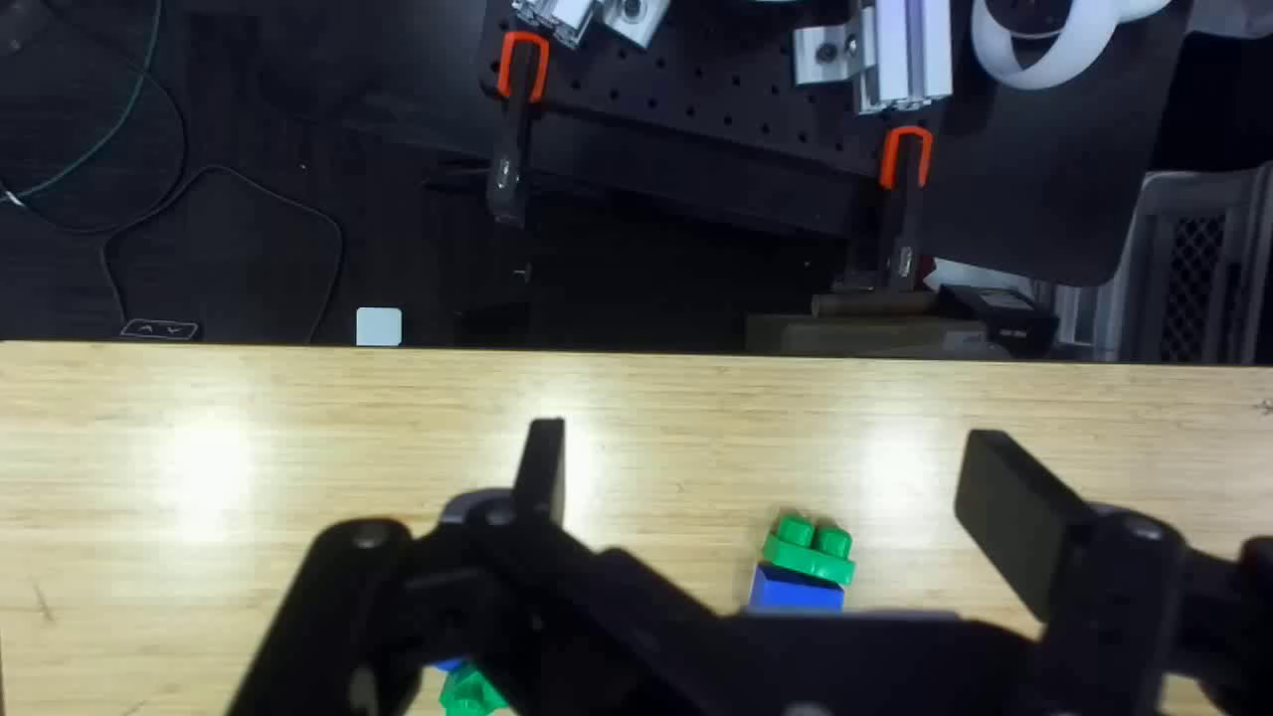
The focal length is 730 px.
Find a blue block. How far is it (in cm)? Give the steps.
Pixel: (784, 590)
Endpoints: (753, 585), (842, 591)
Size in pixels = √((842 − 753)² + (591 − 585)²) = 89 px
Physical size ≈ 6.7 cm
Distance = focal length × physical size ÷ size in pixels = 730 × 6.7 ÷ 89 = 55.0 cm
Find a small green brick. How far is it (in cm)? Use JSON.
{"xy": [793, 530], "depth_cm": 55.6}
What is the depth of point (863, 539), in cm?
58.9
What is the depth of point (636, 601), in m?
0.086
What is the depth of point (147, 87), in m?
1.355
